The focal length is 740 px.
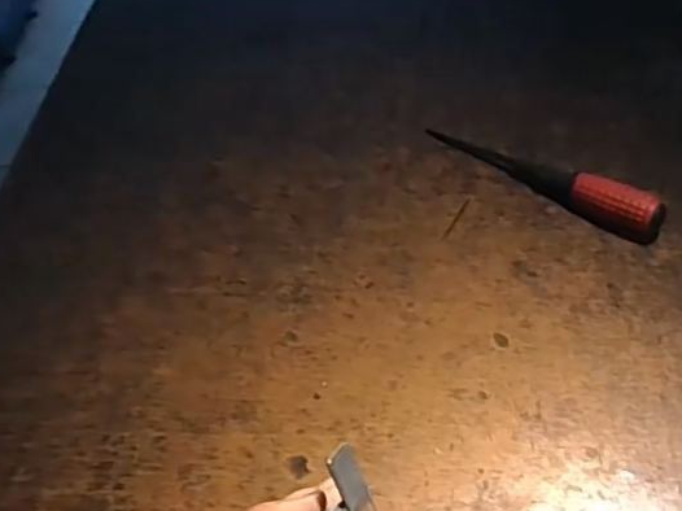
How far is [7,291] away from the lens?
0.46 m

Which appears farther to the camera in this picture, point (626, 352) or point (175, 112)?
point (175, 112)

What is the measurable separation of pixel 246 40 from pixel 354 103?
0.367 ft

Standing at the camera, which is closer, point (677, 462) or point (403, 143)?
point (677, 462)

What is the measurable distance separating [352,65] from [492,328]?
26.7cm

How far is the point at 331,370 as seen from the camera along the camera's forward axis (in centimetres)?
39.8

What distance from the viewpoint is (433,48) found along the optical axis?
0.59 metres

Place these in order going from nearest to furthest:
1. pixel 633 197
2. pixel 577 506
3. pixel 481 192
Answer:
pixel 577 506
pixel 633 197
pixel 481 192

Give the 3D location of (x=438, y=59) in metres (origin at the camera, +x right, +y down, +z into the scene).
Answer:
(0.077, -0.143, 0.580)

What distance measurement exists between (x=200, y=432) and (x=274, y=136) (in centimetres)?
23.2

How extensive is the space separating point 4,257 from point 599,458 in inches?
14.20

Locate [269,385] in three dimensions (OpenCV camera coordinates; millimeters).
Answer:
(-36, 69, 395)

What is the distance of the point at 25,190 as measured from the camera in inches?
20.88

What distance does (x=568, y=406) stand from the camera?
0.36 metres

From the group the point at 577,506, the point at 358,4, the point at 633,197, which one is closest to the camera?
the point at 577,506

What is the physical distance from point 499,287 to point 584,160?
0.13m

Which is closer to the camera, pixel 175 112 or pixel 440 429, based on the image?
pixel 440 429

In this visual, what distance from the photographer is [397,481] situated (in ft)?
1.14

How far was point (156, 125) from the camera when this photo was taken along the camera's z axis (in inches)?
22.35

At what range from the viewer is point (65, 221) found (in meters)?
0.50

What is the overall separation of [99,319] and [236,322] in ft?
0.25

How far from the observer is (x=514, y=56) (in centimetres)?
56.4

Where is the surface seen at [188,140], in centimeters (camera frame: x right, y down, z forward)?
(-9.7, -7.3, 55.1)
